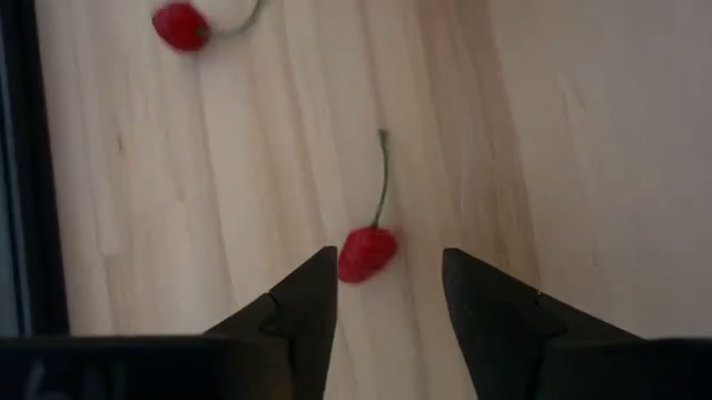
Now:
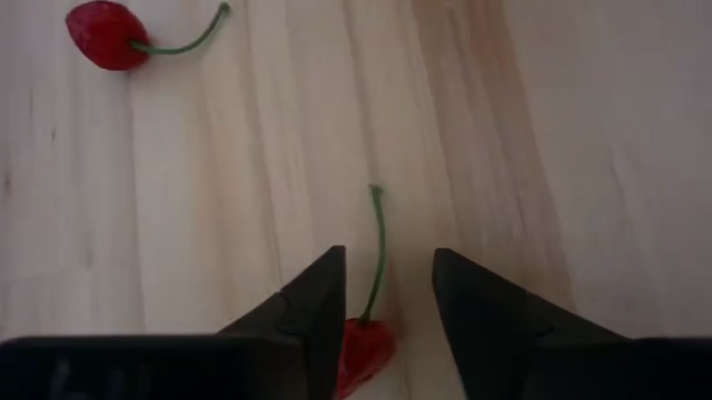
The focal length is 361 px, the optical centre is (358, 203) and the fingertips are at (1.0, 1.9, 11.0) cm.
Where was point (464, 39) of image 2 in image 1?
[449, 15]
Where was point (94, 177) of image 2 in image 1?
[178, 135]
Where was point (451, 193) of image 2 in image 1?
[439, 136]
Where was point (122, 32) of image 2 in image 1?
[192, 24]
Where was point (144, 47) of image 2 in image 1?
[207, 33]
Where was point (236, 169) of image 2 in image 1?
[280, 126]
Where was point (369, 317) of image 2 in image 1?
[378, 224]
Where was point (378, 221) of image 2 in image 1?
[384, 160]
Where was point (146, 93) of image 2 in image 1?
[209, 68]
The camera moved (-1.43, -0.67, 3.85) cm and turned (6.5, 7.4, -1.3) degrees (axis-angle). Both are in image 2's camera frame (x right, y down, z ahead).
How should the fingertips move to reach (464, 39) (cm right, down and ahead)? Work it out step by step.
Match in image 1: (449, 15)
Lens distortion: small
Without the rotation = (449, 15) rotated by (-6.5, -7.4, 1.3) degrees = (401, 69)
Disparity in x = 401 − 464 = -63 px
Pixels from centre = 401 − 358 = 43 px
Depth = (focal length × move right − pixels from centre × move ahead) / disparity = (361 × (-1.43) − 43 × 3.85) / (-63) = (-516.23 − 165.55) / (-63) = -681.78 / (-63) = 10.8 cm
Right of the camera = (x − centre x) × depth / focal length = (464 − 358) × 10.8 / 361 = 3.2 cm
Down from the camera = (y − centre y) × depth / focal length = (39 − 203) × 10.8 / 361 = -4.9 cm
From the fingertips = (right, down, depth) − fingertips = (3.2, -4.9, 10.8) − (1.0, 1.9, 11.0) = (2.2, -6.8, -0.2) cm
Between the fingers? no
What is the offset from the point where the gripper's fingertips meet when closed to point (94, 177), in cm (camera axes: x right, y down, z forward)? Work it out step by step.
Match in image 1: (178, 135)
Lens distortion: small, but the parallax is too slight for a reliable depth
Depth by eye ≈ 14.1 cm
Right of the camera ≈ -10.5 cm
Down from the camera ≈ -1.0 cm
From the fingertips = (right, down, depth) − fingertips = (-10.5, -1.0, 14.1) − (1.0, 1.9, 11.0) = (-11.5, -2.9, 3.1) cm
Between the fingers? no
